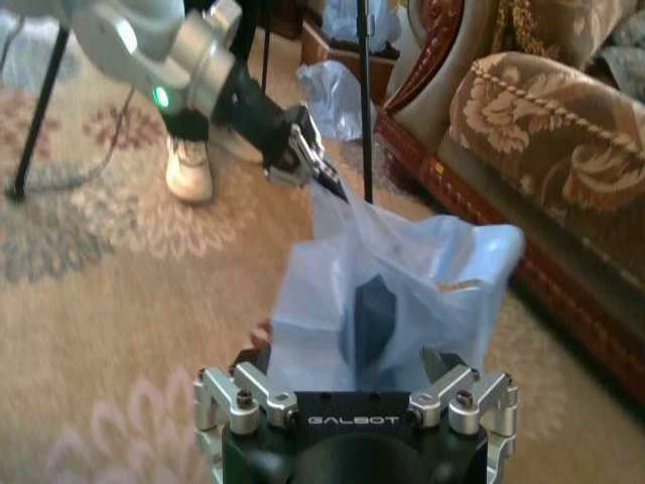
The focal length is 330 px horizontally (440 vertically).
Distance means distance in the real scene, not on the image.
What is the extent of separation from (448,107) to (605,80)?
506 mm

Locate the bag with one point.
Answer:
(403, 273)

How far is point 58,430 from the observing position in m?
0.468

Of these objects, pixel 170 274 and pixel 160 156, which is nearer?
pixel 170 274

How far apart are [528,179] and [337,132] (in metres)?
0.782

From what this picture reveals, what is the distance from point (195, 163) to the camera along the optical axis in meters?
0.852

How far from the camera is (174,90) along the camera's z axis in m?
0.358

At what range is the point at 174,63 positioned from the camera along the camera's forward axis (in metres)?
0.355

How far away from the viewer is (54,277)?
61.2 centimetres

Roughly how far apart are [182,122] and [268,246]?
328mm

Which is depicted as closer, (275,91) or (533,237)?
(533,237)

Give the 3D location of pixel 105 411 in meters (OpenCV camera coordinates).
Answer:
(-0.336, 0.186, 0.497)

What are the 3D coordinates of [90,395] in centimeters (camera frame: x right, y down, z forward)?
(-36.6, 17.0, 50.5)

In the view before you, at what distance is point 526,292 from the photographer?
103.1 cm

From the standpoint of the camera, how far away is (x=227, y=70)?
0.368 meters

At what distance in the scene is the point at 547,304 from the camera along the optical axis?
875mm

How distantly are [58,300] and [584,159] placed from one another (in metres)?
1.078
